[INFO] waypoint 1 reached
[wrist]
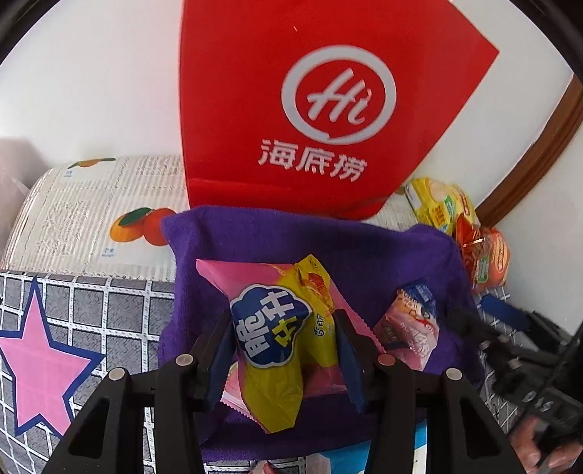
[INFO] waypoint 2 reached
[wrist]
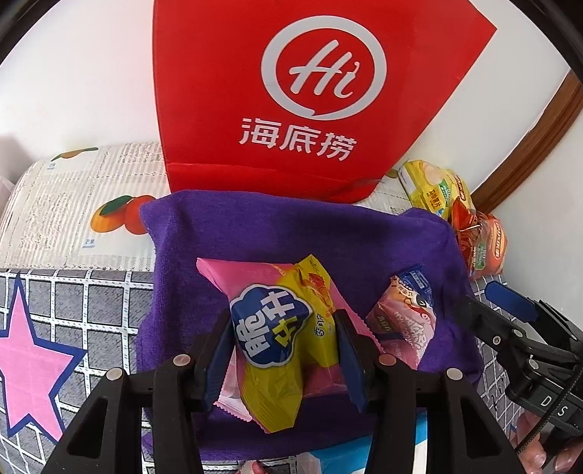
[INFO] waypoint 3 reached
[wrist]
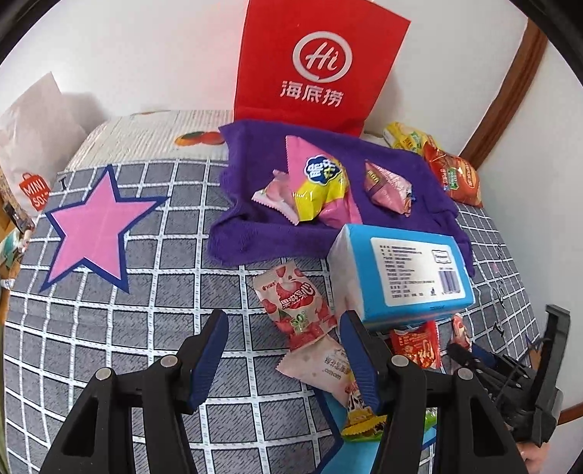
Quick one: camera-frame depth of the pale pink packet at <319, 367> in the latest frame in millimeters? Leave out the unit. 170
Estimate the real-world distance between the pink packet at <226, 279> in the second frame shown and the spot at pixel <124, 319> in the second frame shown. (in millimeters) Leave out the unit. 122
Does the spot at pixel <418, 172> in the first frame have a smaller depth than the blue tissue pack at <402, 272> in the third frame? No.
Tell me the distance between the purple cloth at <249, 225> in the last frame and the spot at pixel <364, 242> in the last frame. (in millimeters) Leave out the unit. 102
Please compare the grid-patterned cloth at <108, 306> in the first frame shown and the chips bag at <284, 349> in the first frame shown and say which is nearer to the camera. chips bag
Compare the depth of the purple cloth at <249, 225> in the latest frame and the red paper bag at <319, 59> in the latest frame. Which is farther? red paper bag
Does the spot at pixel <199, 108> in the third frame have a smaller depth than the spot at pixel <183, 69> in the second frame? No.
